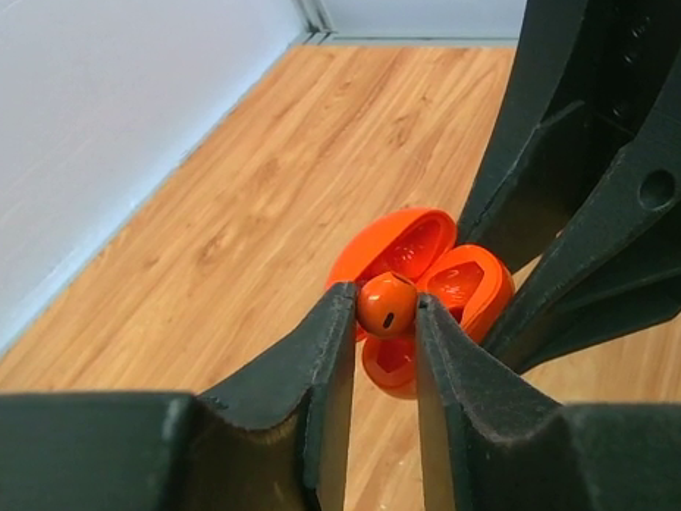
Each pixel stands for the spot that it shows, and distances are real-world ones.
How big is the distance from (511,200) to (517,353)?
1.77 inches

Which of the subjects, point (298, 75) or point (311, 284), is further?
point (298, 75)

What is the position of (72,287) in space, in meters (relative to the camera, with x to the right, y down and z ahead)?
(-0.292, 0.034, 0.651)

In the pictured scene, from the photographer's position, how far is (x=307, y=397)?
0.081m

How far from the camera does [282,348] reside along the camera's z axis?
0.102 m

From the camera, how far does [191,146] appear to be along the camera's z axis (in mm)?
760

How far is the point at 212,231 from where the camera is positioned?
24.62 inches

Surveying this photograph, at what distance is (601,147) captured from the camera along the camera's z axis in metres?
0.176

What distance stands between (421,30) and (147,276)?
1.694ft

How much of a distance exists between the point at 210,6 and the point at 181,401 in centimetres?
80.9

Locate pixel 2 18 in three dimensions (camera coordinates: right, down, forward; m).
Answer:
(-0.332, -0.233, 0.576)

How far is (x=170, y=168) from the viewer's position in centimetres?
74.3

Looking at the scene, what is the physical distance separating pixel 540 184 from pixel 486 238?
24 millimetres

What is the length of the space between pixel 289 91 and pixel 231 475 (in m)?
0.750

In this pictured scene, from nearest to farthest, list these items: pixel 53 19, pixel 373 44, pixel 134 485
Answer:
pixel 134 485 → pixel 53 19 → pixel 373 44

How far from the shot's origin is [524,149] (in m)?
0.160

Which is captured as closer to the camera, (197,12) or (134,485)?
(134,485)

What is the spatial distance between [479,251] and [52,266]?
0.629 meters

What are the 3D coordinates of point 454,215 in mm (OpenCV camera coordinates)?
(102, -36, 508)

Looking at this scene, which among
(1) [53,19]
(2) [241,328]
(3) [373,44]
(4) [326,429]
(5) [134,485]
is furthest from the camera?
(3) [373,44]

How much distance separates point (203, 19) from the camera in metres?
0.753

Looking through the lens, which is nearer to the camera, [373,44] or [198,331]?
[198,331]

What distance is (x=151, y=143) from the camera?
28.98 inches
